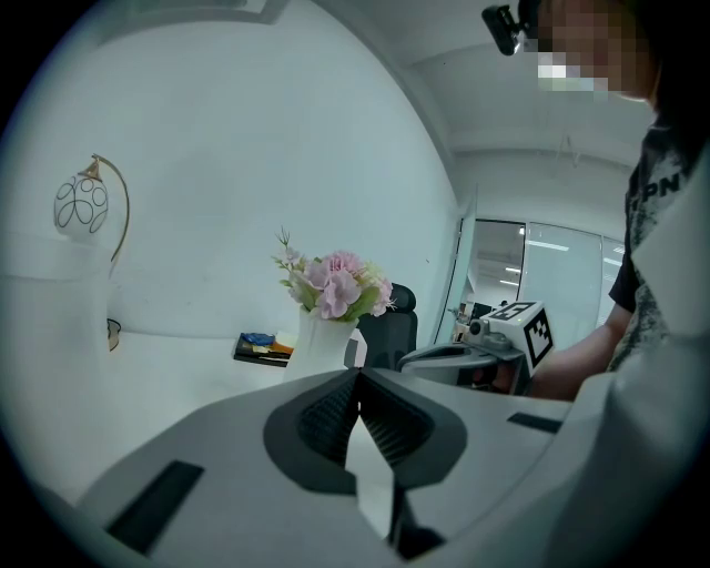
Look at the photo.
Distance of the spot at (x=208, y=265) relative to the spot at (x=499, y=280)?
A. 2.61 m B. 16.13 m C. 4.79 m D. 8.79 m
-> C
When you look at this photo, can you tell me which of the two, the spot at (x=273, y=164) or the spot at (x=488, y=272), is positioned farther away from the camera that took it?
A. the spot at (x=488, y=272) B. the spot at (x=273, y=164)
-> A
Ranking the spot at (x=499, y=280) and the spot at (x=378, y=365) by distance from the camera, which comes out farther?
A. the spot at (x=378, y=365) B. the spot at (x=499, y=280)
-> B
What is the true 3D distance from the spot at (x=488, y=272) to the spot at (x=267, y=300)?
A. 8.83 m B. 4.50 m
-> B
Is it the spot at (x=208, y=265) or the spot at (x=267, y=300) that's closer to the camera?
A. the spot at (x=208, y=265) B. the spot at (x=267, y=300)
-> A
